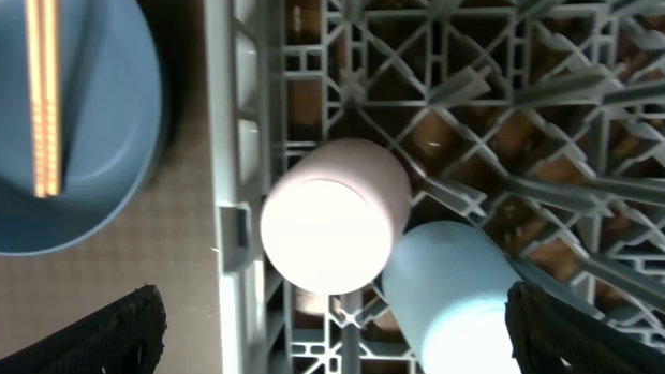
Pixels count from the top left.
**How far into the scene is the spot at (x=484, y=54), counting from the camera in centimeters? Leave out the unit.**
20.4

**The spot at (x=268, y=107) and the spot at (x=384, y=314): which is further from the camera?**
spot at (x=384, y=314)

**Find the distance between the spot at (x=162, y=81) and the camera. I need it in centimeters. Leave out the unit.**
19.9

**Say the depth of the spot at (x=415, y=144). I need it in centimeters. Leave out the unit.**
23.7

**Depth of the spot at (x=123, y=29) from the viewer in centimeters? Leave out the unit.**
23.0

